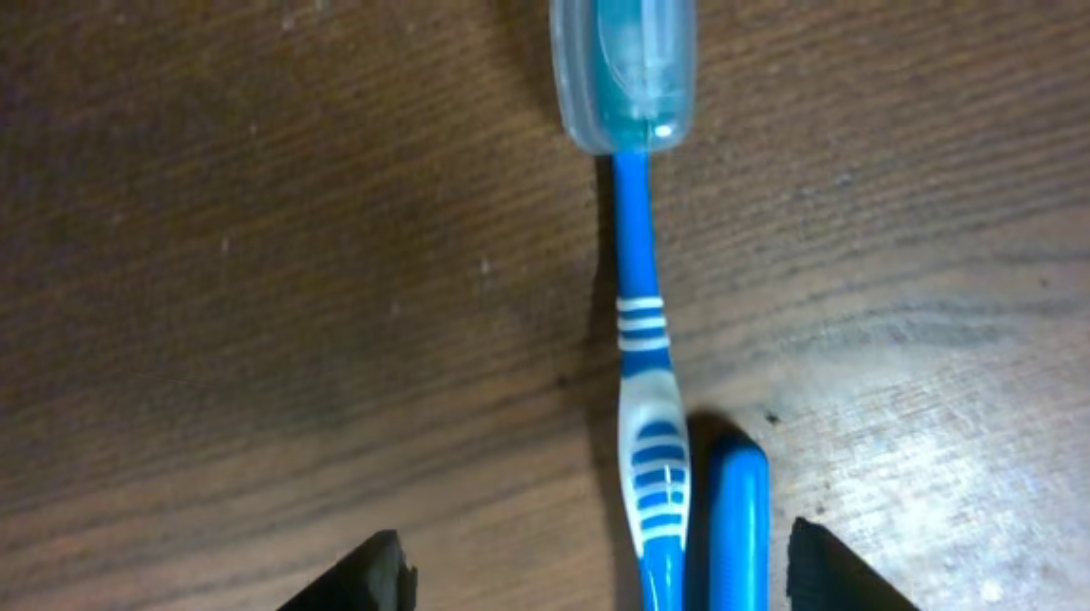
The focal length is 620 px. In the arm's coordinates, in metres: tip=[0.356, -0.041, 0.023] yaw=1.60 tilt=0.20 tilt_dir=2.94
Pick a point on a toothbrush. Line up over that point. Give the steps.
Toothbrush: pixel (654, 446)
Where the gripper would land: (566, 473)
Gap right in the picture ≈ 0.015 m
Gap up in the picture ≈ 0.011 m
Picture right, in the arm's axes = (cos(yaw), sin(yaw)) = (cos(1.60), sin(1.60)) = (-0.029, 1.000)
Picture up, in the arm's axes = (-sin(yaw), cos(yaw)) = (-1.000, -0.029)
Move = gap right × picture right + gap up × picture up = 0.015 × (-0.029, 1.000) + 0.011 × (-1.000, -0.029) = (-0.011, 0.015) m
Goal = tip + move = (0.356, -0.041) + (-0.011, 0.015) = (0.345, -0.026) m
Distance to move = √((-0.011)² + 0.015²) = 0.019 m
Lined up already (within 0.02 m)? 0.019 < 0.02, so yes
